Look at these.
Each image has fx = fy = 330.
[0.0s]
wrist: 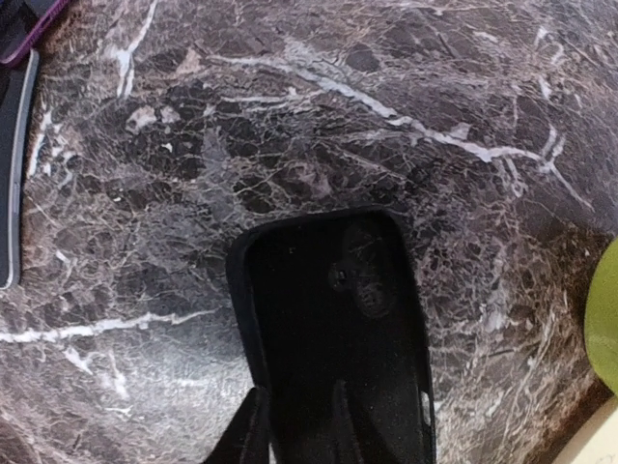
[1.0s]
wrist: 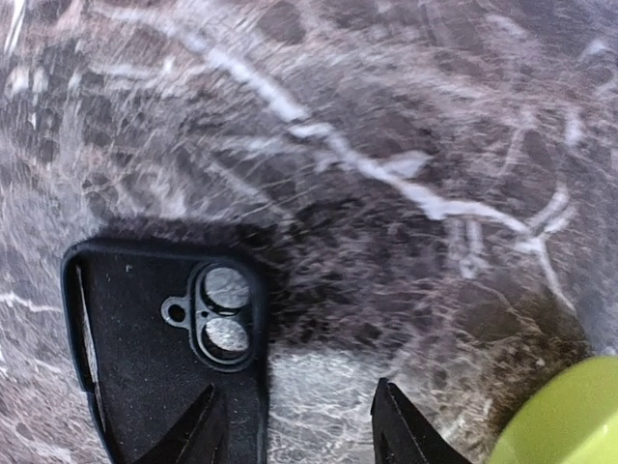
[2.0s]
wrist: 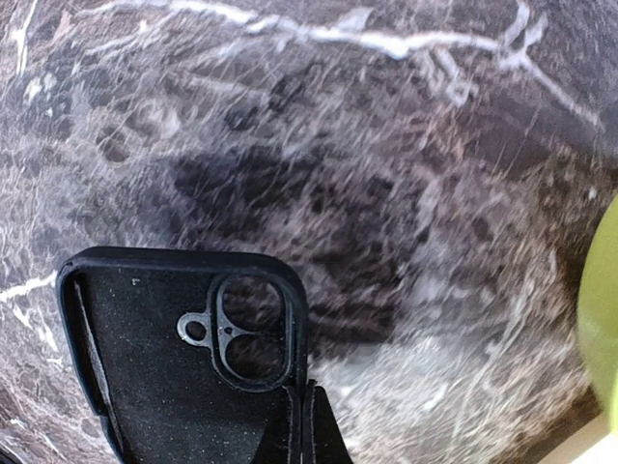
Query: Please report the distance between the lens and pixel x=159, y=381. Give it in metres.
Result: 0.095 metres
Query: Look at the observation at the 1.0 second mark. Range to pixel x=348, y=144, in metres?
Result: 0.098 metres
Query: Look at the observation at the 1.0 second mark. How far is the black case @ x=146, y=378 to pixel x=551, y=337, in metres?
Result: 0.173 metres
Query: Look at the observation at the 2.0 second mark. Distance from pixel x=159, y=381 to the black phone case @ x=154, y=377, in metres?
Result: 0.002 metres
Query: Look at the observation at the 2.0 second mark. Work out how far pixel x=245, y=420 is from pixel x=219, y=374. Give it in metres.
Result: 0.023 metres
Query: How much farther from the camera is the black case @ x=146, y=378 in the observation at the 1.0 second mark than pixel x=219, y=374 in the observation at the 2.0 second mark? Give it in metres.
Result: 0.021 metres
